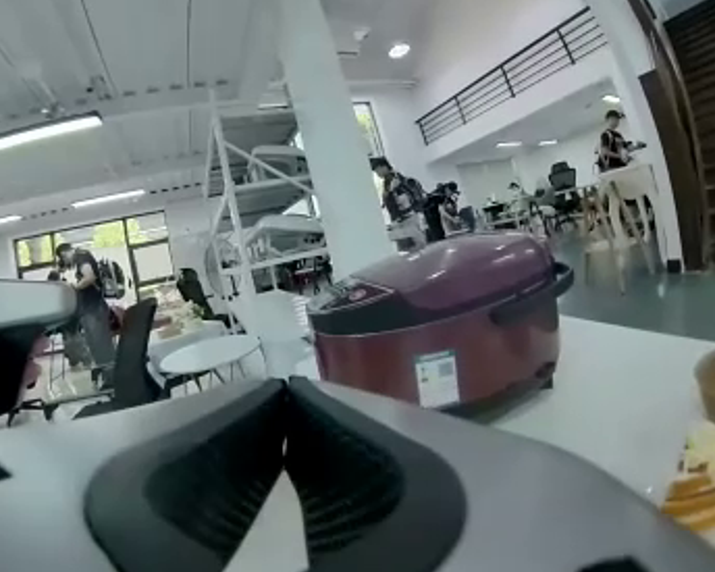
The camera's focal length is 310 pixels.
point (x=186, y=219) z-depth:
17.4 ft
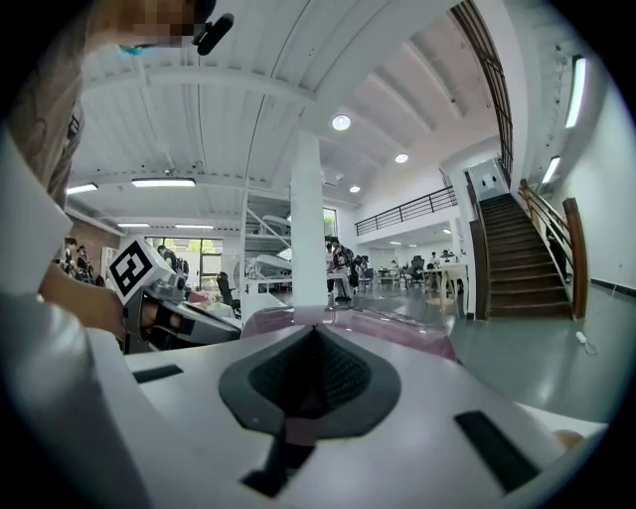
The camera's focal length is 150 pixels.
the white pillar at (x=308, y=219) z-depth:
4.4 ft
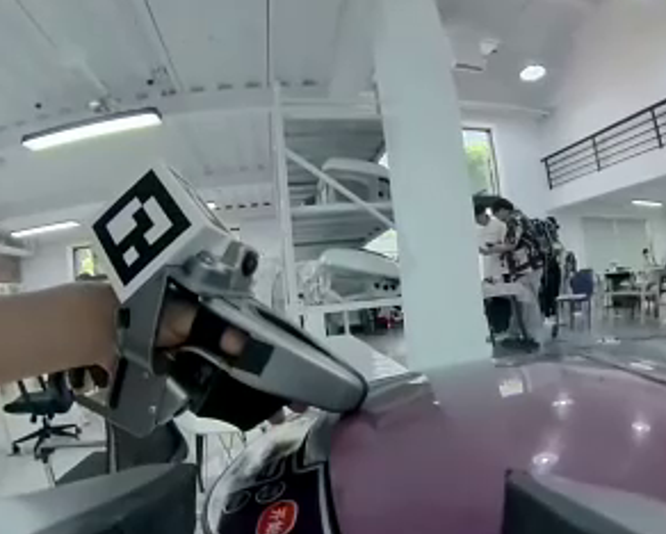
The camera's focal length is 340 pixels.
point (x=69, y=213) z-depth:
14.9 ft
